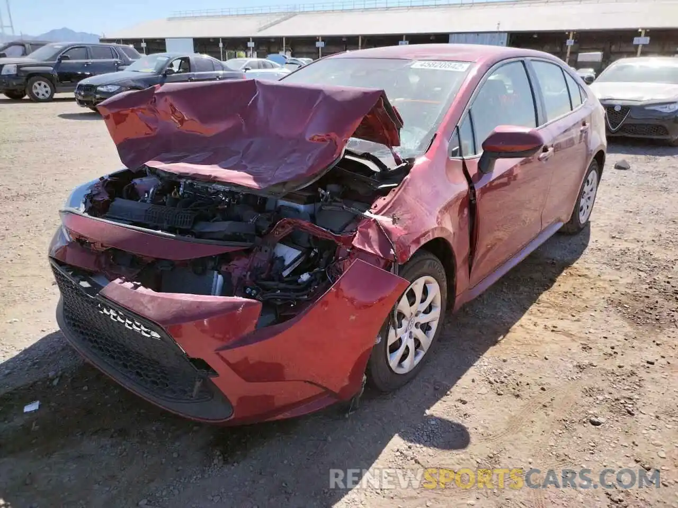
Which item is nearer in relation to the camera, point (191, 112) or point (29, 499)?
point (29, 499)

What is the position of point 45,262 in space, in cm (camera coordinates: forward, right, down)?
(425, -241, 7)

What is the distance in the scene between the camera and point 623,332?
354 cm

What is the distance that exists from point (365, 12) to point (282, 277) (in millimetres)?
49114

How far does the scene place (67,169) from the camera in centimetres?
735

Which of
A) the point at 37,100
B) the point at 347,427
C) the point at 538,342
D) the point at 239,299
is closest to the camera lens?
the point at 239,299

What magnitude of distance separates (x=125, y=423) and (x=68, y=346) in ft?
2.88

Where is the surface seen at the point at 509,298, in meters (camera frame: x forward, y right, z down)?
(3.99, 1.32, 0.34)

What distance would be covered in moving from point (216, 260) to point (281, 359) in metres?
0.57

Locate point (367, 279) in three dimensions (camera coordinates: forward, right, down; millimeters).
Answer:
(2275, 125, 111)

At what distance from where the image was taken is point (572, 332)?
3541mm

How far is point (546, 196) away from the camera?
395 centimetres

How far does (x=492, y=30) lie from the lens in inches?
1307

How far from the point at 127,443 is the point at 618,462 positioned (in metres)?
2.33

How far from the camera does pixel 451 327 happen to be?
3.54 m

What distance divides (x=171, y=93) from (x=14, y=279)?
6.94 feet

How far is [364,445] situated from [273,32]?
45716 millimetres

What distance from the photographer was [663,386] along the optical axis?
9.84 feet

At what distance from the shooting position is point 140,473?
230 cm

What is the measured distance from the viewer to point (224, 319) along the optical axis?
2021 millimetres

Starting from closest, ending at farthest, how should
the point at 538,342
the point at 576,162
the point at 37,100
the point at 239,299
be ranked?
the point at 239,299, the point at 538,342, the point at 576,162, the point at 37,100

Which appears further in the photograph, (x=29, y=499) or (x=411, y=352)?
(x=411, y=352)
